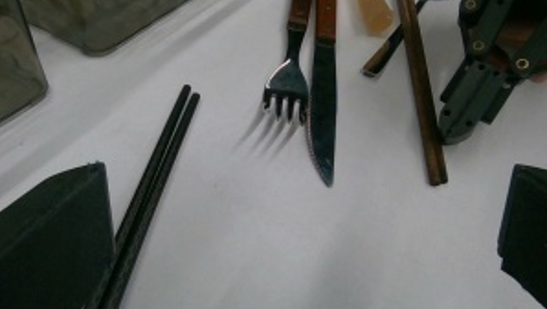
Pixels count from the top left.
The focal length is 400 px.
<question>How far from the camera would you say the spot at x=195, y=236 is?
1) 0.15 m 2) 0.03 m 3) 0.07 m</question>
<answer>1)</answer>
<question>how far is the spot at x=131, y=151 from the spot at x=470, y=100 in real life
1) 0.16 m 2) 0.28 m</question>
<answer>1)</answer>
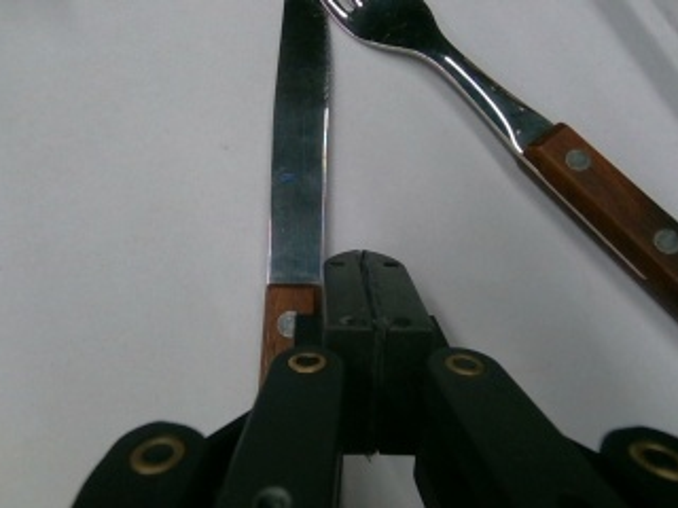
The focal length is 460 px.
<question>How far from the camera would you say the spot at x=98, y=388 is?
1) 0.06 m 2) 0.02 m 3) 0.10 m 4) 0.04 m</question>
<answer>3)</answer>
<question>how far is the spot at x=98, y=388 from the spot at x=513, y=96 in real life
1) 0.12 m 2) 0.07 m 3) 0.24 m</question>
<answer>1)</answer>
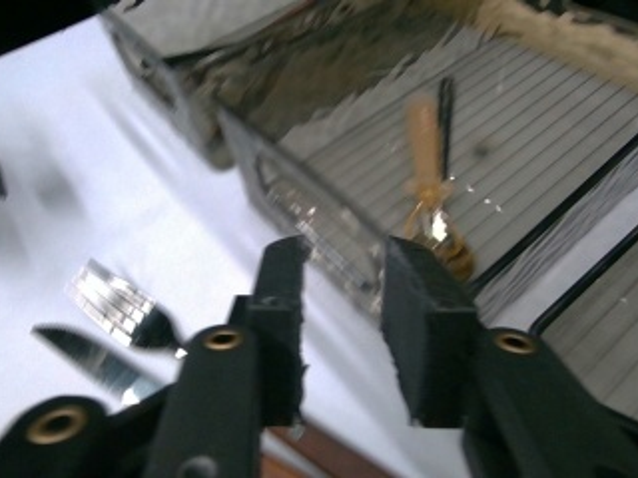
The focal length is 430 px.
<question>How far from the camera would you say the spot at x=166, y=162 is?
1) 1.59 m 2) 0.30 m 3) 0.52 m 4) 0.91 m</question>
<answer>2)</answer>
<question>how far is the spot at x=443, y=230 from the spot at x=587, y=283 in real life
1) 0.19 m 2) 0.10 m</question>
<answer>2)</answer>
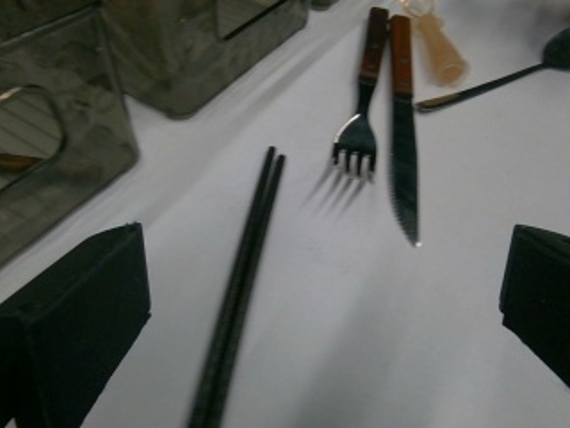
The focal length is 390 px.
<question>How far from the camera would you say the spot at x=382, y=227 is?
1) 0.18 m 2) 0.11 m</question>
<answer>1)</answer>
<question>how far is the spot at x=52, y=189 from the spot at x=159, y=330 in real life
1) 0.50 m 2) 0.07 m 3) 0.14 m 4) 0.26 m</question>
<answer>2)</answer>
